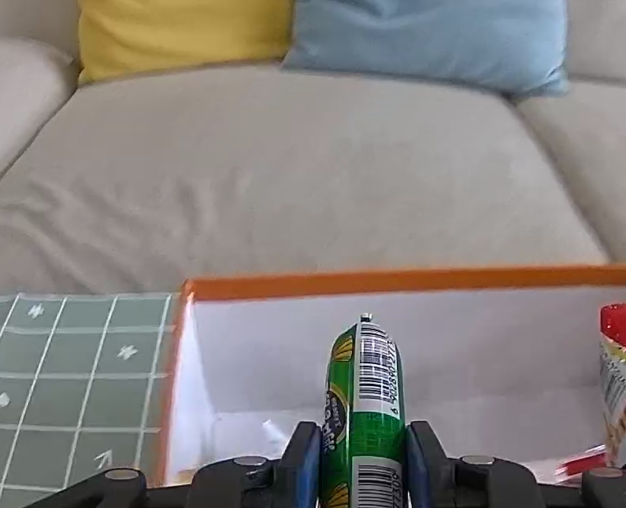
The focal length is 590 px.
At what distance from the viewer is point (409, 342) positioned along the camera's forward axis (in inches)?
13.35

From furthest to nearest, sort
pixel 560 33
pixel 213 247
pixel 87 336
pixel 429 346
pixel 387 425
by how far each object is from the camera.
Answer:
pixel 560 33 > pixel 213 247 > pixel 87 336 > pixel 429 346 > pixel 387 425

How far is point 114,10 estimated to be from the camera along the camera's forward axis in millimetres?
856

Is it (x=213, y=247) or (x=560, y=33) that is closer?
(x=213, y=247)

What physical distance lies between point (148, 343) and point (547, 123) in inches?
23.82

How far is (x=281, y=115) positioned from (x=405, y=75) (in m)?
0.222

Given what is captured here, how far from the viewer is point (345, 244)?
52.3 cm

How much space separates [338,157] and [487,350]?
344 mm

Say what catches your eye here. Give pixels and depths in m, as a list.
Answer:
- orange-rimmed box [524, 273]: 0.315 m
- green sausage pack [364, 401]: 0.140 m

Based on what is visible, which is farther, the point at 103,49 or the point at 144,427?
the point at 103,49

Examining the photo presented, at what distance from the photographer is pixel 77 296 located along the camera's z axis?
48.2cm

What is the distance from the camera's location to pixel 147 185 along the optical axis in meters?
0.595

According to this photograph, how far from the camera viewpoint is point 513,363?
0.357 m

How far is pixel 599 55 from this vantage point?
0.883m

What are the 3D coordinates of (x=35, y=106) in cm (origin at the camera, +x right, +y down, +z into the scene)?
(-43.3, -23.3, 82.5)

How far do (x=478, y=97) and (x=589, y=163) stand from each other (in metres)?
0.210

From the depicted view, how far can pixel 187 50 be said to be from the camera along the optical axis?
0.880 meters

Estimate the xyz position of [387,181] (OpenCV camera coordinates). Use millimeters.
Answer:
(76, -76, 604)
